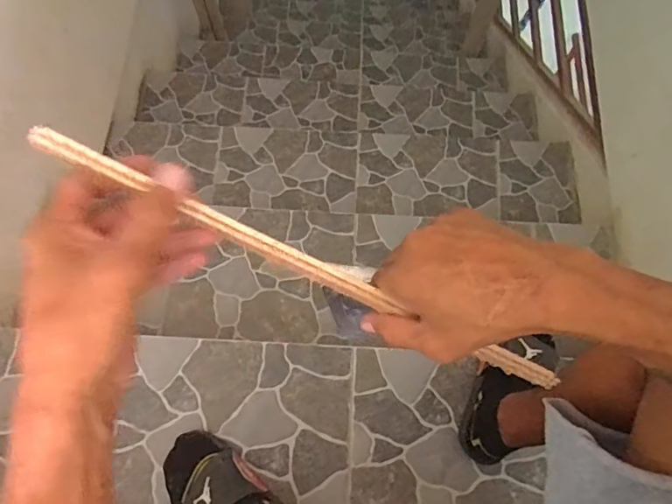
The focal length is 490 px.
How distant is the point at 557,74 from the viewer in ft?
4.874

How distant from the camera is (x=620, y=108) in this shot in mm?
976

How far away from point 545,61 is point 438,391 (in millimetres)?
1274

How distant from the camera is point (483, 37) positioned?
1.805 m

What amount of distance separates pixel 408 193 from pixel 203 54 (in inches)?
44.77

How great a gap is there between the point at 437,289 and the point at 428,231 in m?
0.043

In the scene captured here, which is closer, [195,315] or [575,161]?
[195,315]

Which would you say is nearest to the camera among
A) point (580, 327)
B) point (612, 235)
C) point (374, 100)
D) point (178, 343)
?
point (580, 327)

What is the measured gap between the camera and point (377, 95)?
1560mm

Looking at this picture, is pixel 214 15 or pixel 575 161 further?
pixel 214 15

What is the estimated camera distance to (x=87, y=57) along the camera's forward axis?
1.184 meters

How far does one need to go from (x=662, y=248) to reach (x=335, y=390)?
742 millimetres

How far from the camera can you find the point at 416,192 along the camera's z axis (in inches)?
50.41

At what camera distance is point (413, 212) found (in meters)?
1.276

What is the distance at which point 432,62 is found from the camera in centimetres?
179.4

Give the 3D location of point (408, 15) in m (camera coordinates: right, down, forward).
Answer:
(0.335, -1.097, 2.250)

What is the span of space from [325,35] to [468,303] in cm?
198.3

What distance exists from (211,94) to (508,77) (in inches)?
41.19

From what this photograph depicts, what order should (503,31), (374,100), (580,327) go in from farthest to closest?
(503,31) → (374,100) → (580,327)

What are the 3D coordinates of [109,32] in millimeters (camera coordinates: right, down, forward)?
(-595, -577, 1277)

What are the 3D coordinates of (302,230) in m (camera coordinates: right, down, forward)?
(-0.072, -0.046, 1.039)

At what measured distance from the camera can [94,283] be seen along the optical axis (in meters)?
0.231
